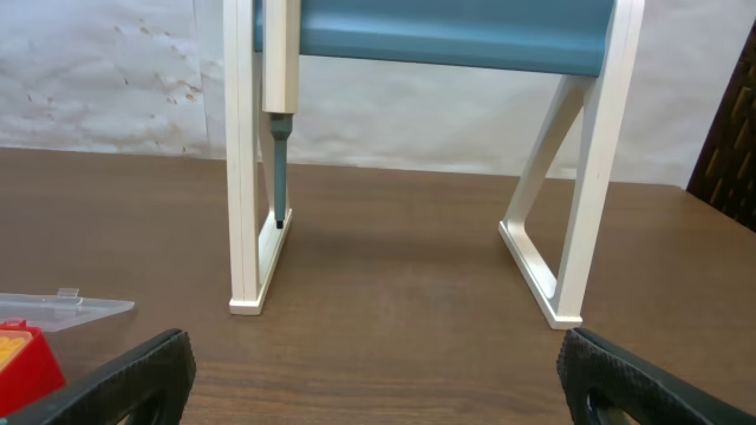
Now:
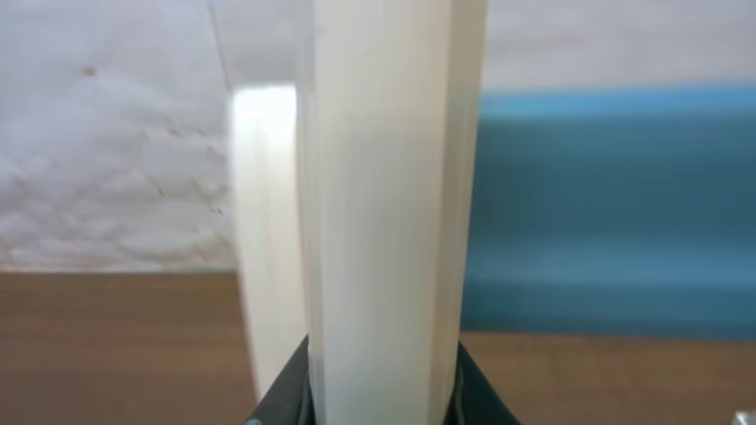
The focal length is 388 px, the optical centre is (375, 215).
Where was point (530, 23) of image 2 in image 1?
out of view
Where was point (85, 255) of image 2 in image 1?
[46, 133]
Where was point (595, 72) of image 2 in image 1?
hidden
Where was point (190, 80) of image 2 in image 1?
out of view
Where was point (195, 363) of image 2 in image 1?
[150, 198]
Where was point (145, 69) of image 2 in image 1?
out of view
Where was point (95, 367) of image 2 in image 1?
[65, 197]
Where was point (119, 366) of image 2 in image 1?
[87, 197]
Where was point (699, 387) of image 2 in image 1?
[490, 221]
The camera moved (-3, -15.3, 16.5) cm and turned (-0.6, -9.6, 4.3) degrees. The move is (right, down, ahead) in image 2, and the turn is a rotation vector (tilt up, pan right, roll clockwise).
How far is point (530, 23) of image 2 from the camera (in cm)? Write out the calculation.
Same point in image 1: out of view, so can't triangulate
Estimated depth ~ 34.6 cm
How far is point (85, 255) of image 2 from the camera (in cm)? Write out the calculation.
Same point in image 1: (46, 133)
Lens distortion: small
With the camera's turn undone = (46, 133) rotated by (0.6, 9.6, -4.3) degrees = (140, 158)
Shift in y = 158 - 255 = -97 px
Pixels from centre = 158 - 215 = -57 px
Depth = (focal length * move down - pixels from centre * move ahead) / shift = (388 * (-15.3) - (-57) * 16.5) / (-97) = (-5936.4 - (-940.5)) / (-97) = -4995.9 / (-97) = 51.5 cm
